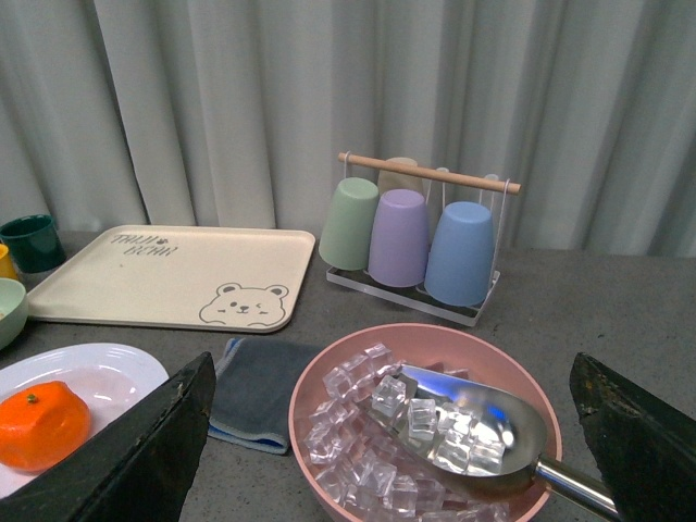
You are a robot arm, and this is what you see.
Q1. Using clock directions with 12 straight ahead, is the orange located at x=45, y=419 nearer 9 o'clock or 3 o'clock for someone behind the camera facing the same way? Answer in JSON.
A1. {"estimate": "9 o'clock"}

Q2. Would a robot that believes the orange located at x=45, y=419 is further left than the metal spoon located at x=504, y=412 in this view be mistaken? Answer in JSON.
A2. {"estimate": "no"}

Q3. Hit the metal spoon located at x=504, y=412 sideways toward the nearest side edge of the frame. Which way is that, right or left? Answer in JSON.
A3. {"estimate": "right"}

